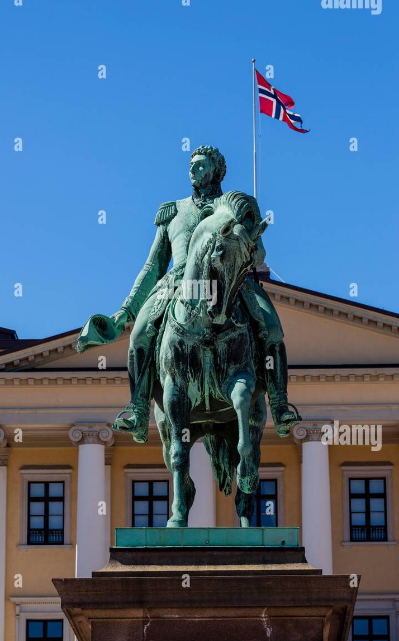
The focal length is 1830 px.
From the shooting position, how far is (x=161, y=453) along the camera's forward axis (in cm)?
6060

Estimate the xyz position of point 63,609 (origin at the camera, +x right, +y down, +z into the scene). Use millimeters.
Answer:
(-998, 2126, 13443)

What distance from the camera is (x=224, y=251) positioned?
14.3 m

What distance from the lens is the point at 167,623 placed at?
1333cm

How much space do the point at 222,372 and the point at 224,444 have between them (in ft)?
2.78

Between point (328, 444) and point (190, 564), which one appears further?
point (328, 444)

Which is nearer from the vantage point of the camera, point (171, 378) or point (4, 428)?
point (171, 378)

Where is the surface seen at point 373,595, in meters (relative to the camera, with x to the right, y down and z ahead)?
(5.83, 9.22, 61.25)

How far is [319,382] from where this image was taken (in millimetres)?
61378

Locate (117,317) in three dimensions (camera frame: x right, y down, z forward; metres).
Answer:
(-0.71, -0.03, 15.90)

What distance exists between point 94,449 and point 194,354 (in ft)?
150

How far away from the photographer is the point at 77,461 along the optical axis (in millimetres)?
62889

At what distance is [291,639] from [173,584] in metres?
0.95

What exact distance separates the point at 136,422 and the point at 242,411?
104 cm

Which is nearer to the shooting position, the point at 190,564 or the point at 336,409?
the point at 190,564

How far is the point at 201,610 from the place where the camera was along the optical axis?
13325 mm

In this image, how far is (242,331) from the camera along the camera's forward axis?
1498cm

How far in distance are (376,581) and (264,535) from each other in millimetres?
48529

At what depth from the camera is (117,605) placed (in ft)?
43.6

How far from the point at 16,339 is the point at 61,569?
978 cm

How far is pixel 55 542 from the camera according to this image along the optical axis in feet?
203
